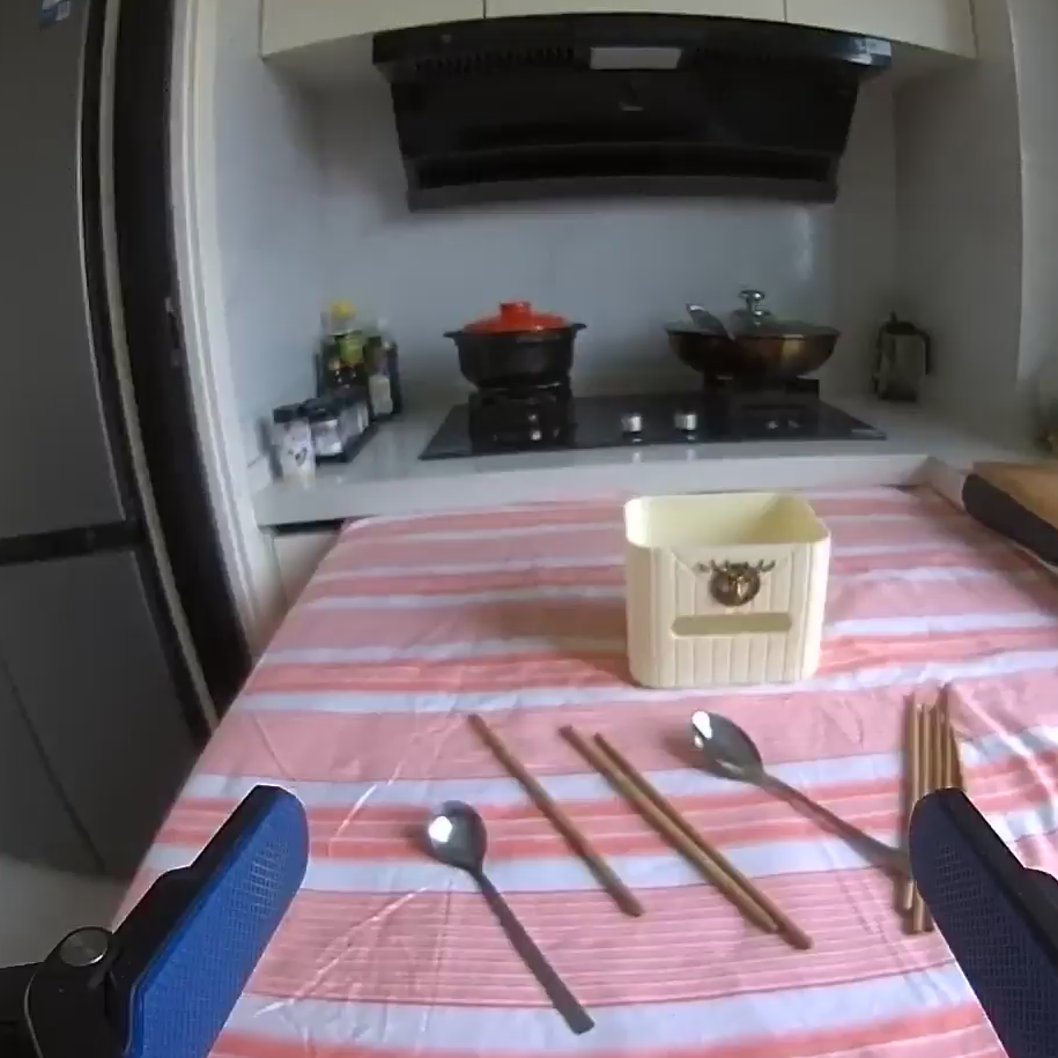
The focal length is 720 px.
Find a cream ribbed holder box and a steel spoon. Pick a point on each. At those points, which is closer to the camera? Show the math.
Cream ribbed holder box: pixel (724, 572), depth ≈ 53.2 cm
Steel spoon: pixel (453, 834), depth ≈ 40.9 cm
Depths: 40.9 < 53.2
Answer: steel spoon
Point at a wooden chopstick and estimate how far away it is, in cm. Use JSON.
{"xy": [544, 803], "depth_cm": 45.8}
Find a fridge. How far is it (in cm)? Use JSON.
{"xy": [30, 604], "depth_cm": 92.4}
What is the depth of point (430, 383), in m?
1.455
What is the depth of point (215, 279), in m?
0.798
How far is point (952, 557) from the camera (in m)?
0.781
